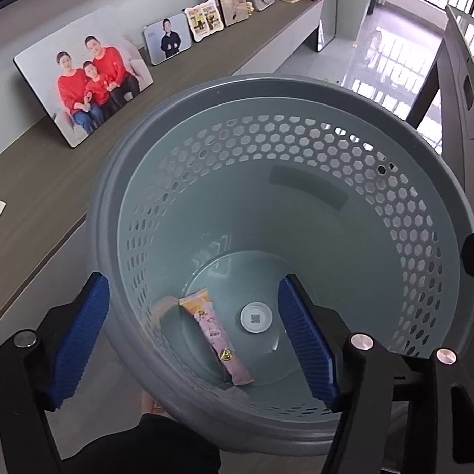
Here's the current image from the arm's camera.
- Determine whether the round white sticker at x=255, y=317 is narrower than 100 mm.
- Yes.
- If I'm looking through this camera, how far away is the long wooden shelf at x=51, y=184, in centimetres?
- ~59.2 cm.
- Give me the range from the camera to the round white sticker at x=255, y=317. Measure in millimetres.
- ~371 mm.
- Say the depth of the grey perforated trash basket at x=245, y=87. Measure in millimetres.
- ~237 mm.
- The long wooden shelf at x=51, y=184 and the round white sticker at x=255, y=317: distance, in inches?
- ~18.3 in.
